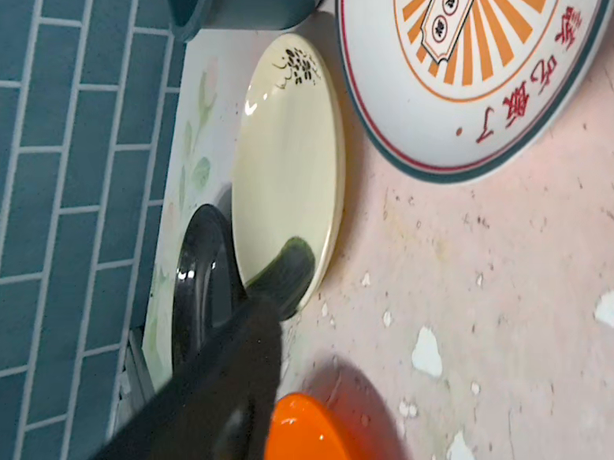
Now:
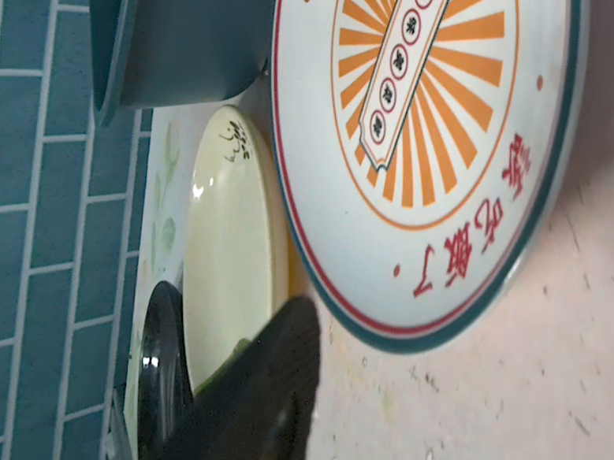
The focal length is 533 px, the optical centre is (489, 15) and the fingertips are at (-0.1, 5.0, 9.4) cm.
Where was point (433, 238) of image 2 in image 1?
[492, 101]
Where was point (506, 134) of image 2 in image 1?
[559, 9]
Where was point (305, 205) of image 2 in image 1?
[369, 96]
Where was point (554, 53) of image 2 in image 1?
out of view
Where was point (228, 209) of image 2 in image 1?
[277, 131]
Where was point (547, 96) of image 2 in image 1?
out of view
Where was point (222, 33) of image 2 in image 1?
out of view
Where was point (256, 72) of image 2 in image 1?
[312, 7]
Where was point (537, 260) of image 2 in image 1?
[578, 104]
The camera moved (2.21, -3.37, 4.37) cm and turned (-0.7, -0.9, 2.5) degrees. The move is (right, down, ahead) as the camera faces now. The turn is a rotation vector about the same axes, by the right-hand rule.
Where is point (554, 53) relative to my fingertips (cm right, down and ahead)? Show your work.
Match in image 1: out of view, so can't triangulate
Depth ≈ 11.8 cm
Right of the camera = (x - centre x) × depth / focal length = (554 - 489) × 11.8 / 533 = 1.4 cm
Down from the camera = (y - centre y) × depth / focal length = (53 - 15) × 11.8 / 533 = 0.8 cm
Offset = (right, down, depth) - fingertips = (1.4, 0.8, 11.8) - (-0.1, 5.0, 9.4) = (1.5, -4.2, 2.4) cm
Between the fingers? no
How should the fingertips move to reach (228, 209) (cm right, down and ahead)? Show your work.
Match in image 1: (277, 131)
Lens distortion: small
Without the rotation = (277, 131) rotated by (0.7, 0.9, -2.5) degrees = (292, 132)
Disparity in y = 132 - 209 = -77 px
Pixels from centre = 132 - 15 = 117 px
Depth = (focal length × move down - pixels from centre × move ahead) / disparity = (533 × (-3.37) - 117 × 4.37) / (-77) = (-1796.21 - 511.29) / (-77) = -2307.5 / (-77) = 30.0 cm
Right of the camera ≈ -14.8 cm
Down from the camera ≈ 10.3 cm
Offset = (right, down, depth) - fingertips = (-14.8, 10.3, 30.0) - (-0.1, 5.0, 9.4) = (-14.7, 5.3, 20.6) cm
Between the fingers? no
